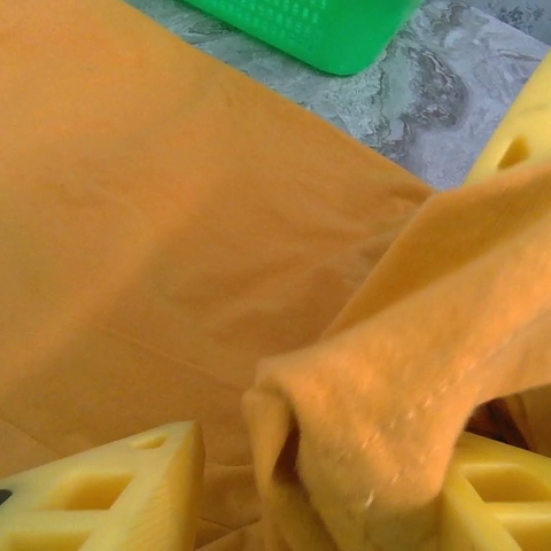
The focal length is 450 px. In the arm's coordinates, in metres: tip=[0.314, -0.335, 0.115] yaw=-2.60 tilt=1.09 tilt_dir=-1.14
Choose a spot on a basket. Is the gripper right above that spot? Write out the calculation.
Basket: at (339, 37)
Going straight down, the gripper lands at: (296, 445)
Offset right in the image: about 0.040 m
Offset up in the image: about 0.284 m
Image right, in the arm's axes = (cos(yaw), sin(yaw)) = (cos(-2.60), sin(-2.60)) = (-0.857, -0.516)
Image up, in the arm's axes = (-sin(yaw), cos(yaw)) = (0.516, -0.857)
Move = offset right * image right + offset up * image up = 0.040 * (-0.857, -0.516) + 0.284 * (0.516, -0.857) = (0.112, -0.264) m
Target = tip + move = (0.314, -0.335) + (0.112, -0.264) = (0.426, -0.599) m
Distance to move = sqrt(0.112^2 + (-0.264)^2) = 0.287 m
Lined up (within 0.02 m)? 0.287 >= 0.02, so no
